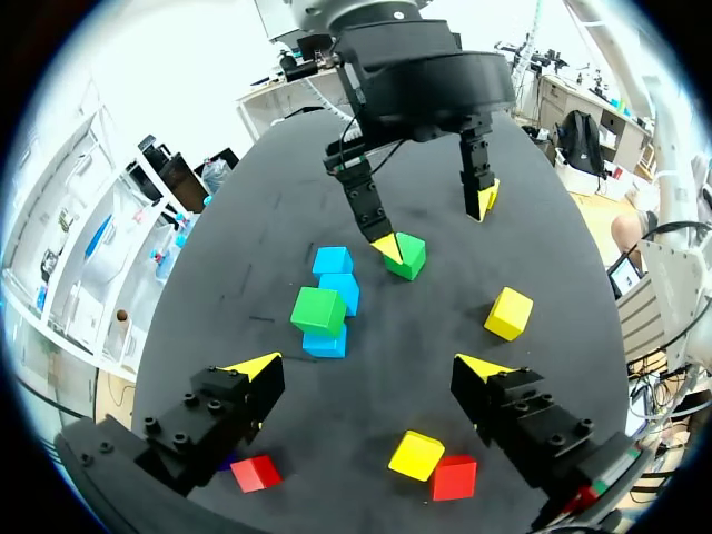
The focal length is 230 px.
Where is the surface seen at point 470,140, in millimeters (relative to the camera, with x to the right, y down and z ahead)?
(84, -107, 155)

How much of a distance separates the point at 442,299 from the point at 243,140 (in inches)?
117.43

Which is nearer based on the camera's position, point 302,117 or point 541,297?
point 541,297

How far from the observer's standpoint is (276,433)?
169 millimetres

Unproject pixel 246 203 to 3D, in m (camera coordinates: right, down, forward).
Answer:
(-0.216, -0.124, 0.368)

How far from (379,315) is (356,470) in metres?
0.146

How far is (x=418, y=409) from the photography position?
6.47 inches

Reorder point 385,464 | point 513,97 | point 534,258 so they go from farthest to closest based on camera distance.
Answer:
point 534,258, point 385,464, point 513,97

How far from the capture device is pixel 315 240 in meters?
0.281

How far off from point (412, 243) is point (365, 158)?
0.099 m

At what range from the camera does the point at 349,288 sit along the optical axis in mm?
208

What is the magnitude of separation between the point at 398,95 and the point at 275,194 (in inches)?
13.10

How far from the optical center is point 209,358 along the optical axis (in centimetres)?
22.1

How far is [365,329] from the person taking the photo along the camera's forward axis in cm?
21.1

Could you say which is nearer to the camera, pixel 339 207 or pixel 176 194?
pixel 339 207

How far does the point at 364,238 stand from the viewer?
0.268 m

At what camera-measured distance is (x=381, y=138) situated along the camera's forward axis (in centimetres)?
13.7

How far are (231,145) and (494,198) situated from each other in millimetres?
2817

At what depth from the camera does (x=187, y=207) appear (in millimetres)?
1328

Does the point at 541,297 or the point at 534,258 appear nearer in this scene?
the point at 541,297

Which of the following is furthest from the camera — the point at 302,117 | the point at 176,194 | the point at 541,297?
the point at 176,194

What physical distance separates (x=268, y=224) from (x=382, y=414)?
288mm

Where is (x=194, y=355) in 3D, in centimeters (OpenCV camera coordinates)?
(-22.0, 10.7, 22.5)
